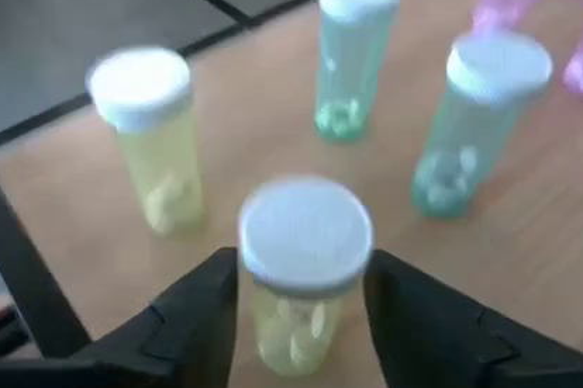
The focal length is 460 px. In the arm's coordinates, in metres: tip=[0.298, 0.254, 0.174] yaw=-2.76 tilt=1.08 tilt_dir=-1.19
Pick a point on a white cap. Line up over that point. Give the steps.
White cap: at (304, 273)
Spot straight below the gripper: (309, 271)
Error right in the image: about -0.003 m
Error up in the image: about -0.013 m
Image right, in the arm's axes = (cos(yaw), sin(yaw)) = (cos(-2.76), sin(-2.76)) = (-0.928, -0.372)
Image up, in the arm's axes = (-sin(yaw), cos(yaw)) = (0.372, -0.928)
Move = error right * image right + error up * image up = -0.003 * (-0.928, -0.372) + (-0.013) * (0.372, -0.928) = (-0.002, 0.013) m
New position = tip + move = (0.298, 0.254) + (-0.002, 0.013) = (0.296, 0.267) m
Distance to move = sqrt((-0.002)^2 + 0.013^2) = 0.013 m
Lined up to begin with (within 0.02 m)? 0.013 < 0.02, so yes
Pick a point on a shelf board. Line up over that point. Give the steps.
Shelf board: at (576, 217)
Spot straight below the gripper: (309, 271)
Error right in the image: about 0.103 m
Error up in the image: about 0.046 m
Image right, in the arm's axes = (cos(yaw), sin(yaw)) = (cos(-2.76), sin(-2.76)) = (-0.928, -0.372)
Image up, in the arm's axes = (-sin(yaw), cos(yaw)) = (0.372, -0.928)
Move = error right * image right + error up * image up = 0.103 * (-0.928, -0.372) + 0.046 * (0.372, -0.928) = (-0.078, -0.081) m
New position = tip + move = (0.298, 0.254) + (-0.078, -0.081) = (0.220, 0.173) m
Distance to move = sqrt((-0.078)^2 + (-0.081)^2) = 0.112 m
Lined up to begin with (within 0.02 m)? 0.112 >= 0.02, so no
